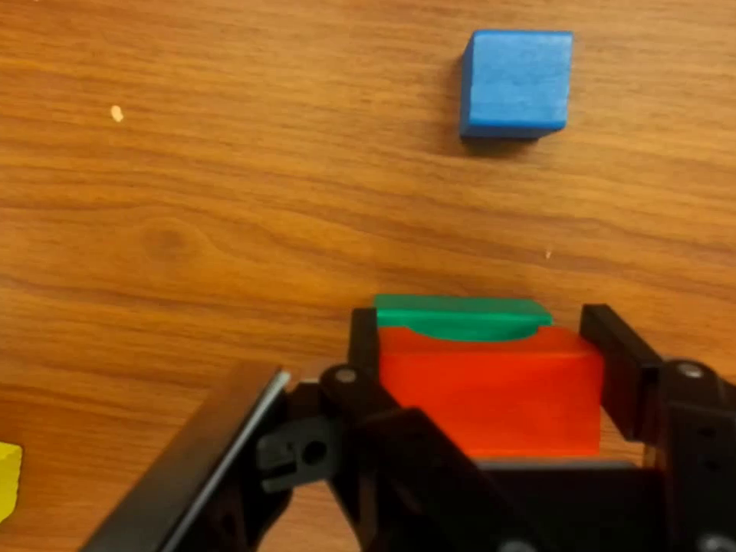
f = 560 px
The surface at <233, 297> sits 22.8 cm from the camera.
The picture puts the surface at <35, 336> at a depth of 23.6 cm.
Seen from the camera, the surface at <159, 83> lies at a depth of 21.9 cm.
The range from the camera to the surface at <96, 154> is 22.5 cm.
